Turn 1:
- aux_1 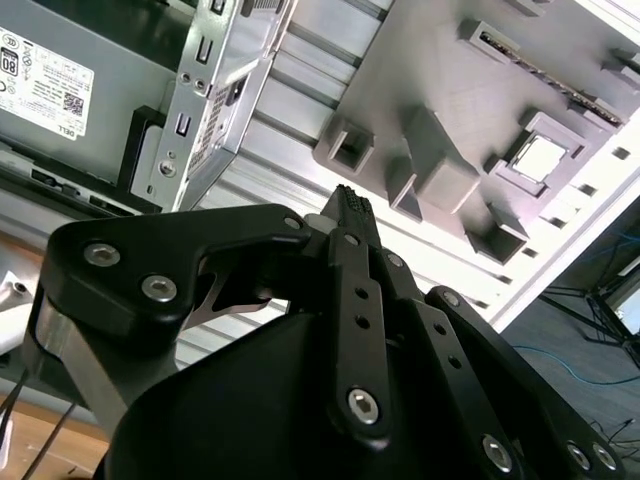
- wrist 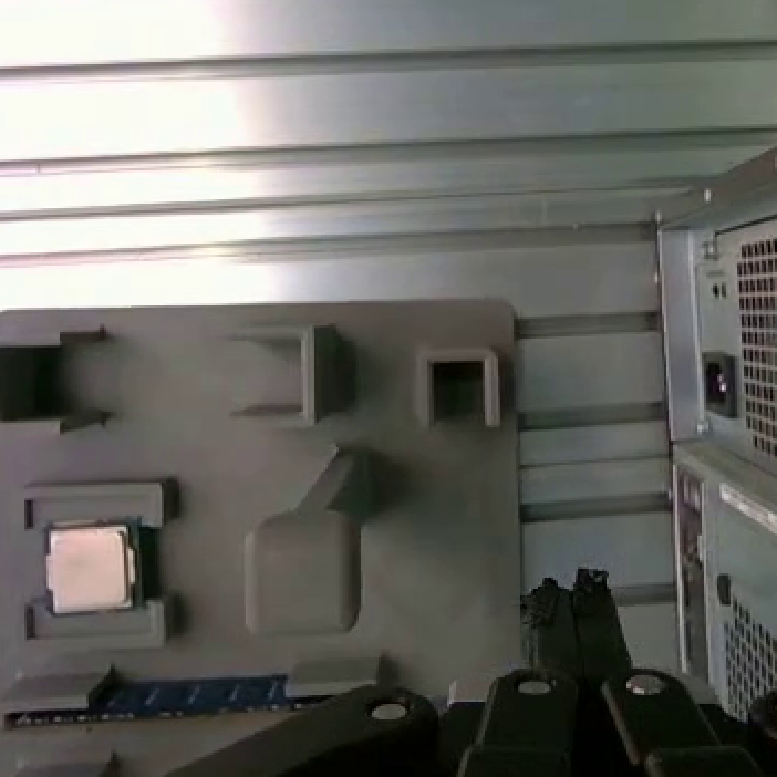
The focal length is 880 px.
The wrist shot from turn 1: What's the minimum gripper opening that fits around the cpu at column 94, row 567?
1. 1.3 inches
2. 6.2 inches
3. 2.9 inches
1
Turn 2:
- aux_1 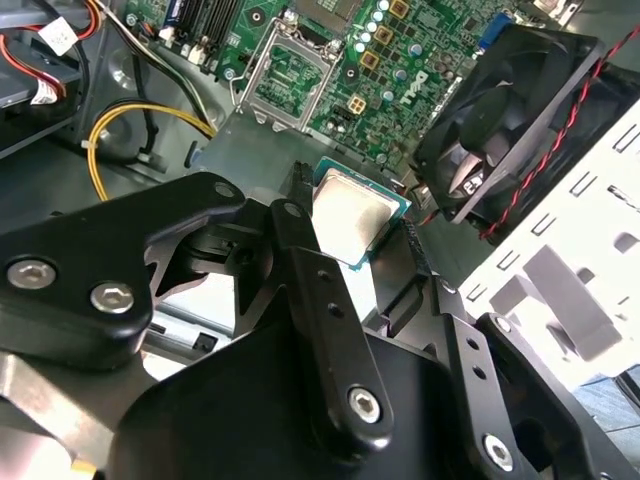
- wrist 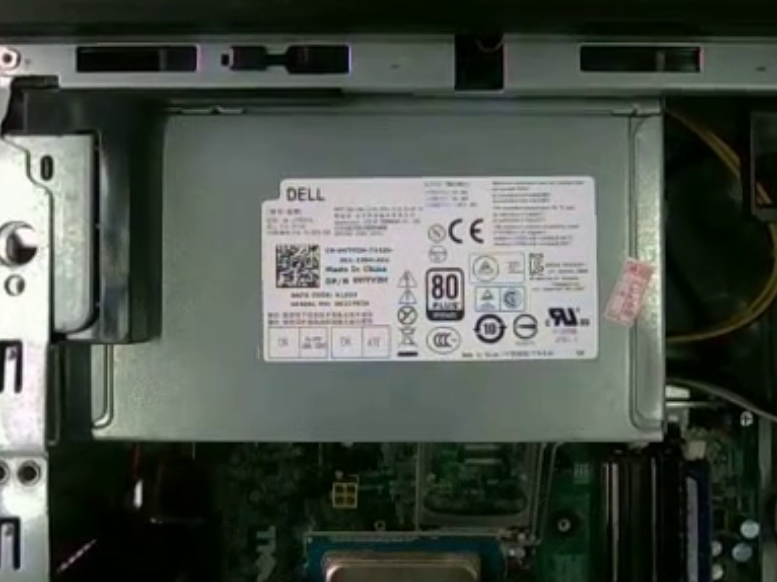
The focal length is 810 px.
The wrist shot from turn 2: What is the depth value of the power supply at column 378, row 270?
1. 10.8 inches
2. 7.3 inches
2
